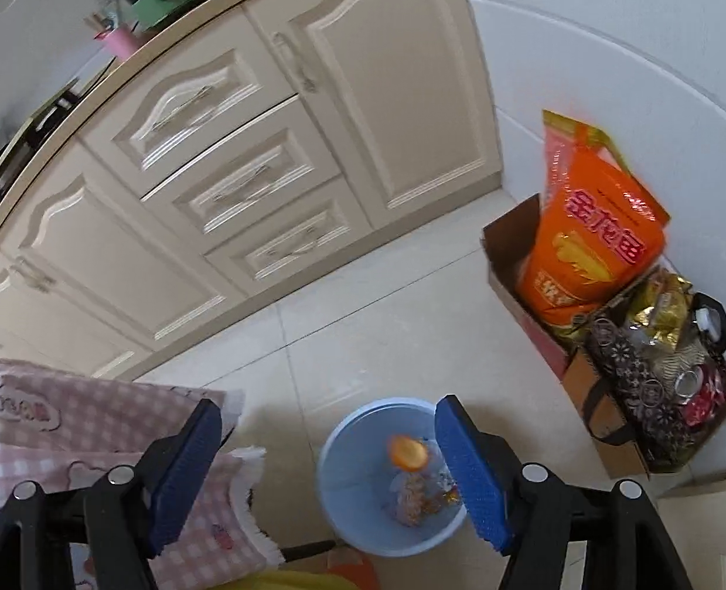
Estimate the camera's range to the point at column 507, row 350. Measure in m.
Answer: 0.778 meters.
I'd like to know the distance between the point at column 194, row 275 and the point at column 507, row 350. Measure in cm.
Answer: 79.9 centimeters.
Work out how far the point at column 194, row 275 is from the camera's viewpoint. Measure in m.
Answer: 0.880 meters.
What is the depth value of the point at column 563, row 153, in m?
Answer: 0.526 meters.
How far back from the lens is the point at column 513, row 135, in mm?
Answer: 763 millimeters.
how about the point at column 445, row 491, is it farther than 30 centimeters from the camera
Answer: Yes.
